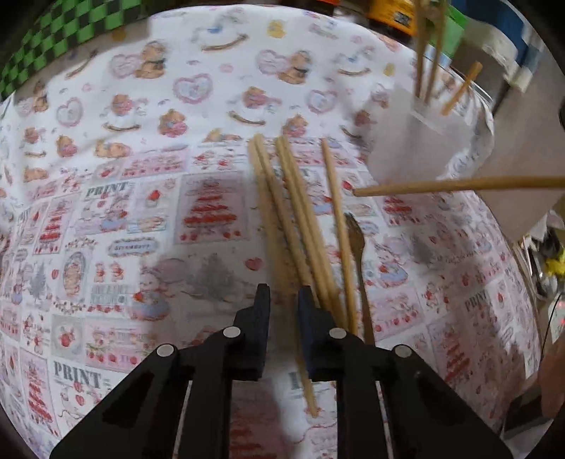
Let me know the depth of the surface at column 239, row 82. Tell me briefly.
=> 16.0 cm or so.
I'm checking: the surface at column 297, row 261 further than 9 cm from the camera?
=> yes
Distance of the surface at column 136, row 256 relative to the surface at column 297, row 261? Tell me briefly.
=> Looks like 11.6 cm.
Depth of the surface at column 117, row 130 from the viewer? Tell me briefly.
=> Approximately 15.2 cm.
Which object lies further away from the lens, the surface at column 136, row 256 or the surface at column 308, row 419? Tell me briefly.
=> The farther one is the surface at column 136, row 256.
